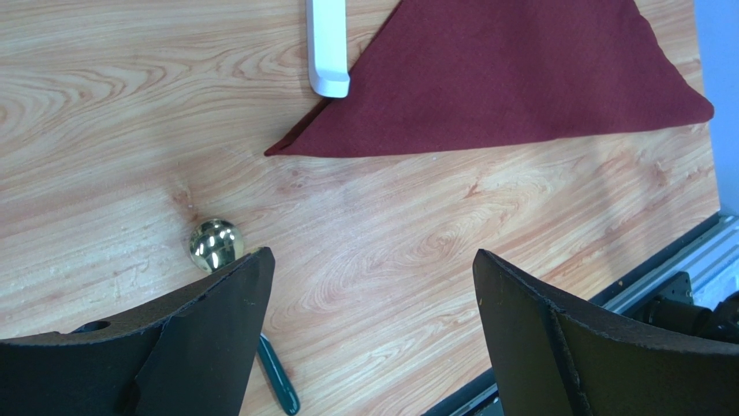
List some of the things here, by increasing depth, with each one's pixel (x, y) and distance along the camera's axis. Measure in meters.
1. metal ladle with green handle: [215, 244], 0.276 m
2. maroon cloth: [439, 75], 0.384 m

